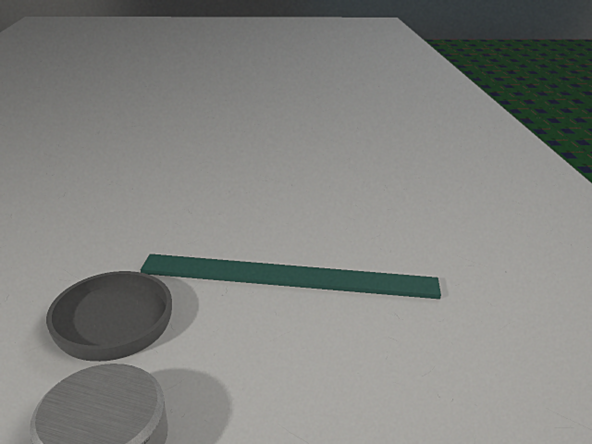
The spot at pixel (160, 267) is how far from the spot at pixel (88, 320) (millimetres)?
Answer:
91
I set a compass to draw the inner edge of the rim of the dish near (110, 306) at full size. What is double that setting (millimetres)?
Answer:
96
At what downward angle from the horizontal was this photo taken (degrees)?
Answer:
31
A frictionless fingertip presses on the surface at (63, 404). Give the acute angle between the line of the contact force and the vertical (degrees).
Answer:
0
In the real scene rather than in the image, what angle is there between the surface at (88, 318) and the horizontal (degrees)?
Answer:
0
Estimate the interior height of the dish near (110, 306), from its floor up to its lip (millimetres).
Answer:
12
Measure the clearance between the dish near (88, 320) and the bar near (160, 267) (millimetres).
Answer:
19
